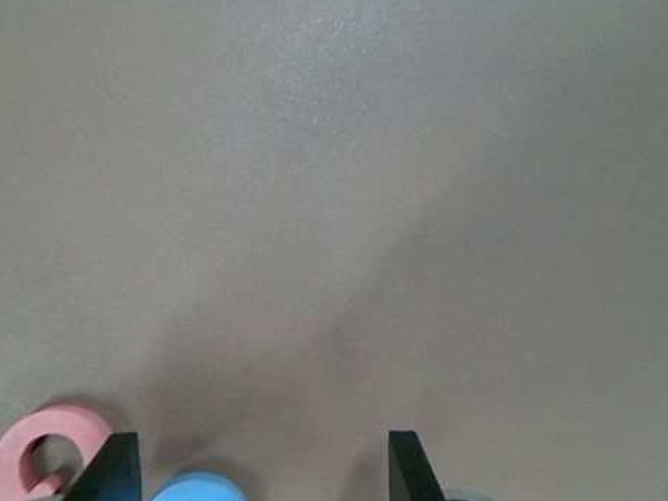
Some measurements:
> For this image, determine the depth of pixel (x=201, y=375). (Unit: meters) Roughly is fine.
Approximately 0.17 m.
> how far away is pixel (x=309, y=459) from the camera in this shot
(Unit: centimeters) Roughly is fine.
17 cm or so.
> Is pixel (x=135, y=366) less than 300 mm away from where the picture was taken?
yes
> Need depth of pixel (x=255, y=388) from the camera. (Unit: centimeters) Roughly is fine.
Roughly 17 cm from the viewpoint.
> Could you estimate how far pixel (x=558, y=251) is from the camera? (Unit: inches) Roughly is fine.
Somewhere near 7 in.
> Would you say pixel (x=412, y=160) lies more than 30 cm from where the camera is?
no
